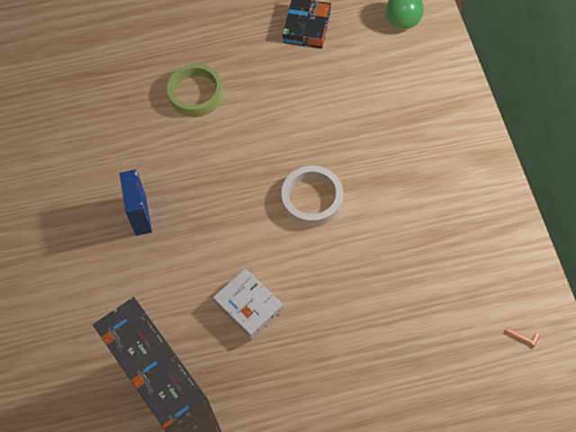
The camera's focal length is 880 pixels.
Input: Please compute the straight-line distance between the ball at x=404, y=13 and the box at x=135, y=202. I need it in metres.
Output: 0.57
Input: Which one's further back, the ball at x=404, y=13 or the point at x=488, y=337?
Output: ball at x=404, y=13
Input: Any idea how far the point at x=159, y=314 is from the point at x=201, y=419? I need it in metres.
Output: 0.25
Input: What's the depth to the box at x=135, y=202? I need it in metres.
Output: 1.33
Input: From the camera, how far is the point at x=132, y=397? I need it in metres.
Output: 1.28
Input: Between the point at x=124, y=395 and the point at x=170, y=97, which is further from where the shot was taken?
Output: point at x=170, y=97
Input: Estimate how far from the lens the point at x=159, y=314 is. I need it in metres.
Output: 1.34
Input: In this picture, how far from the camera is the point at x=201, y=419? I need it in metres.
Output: 1.13
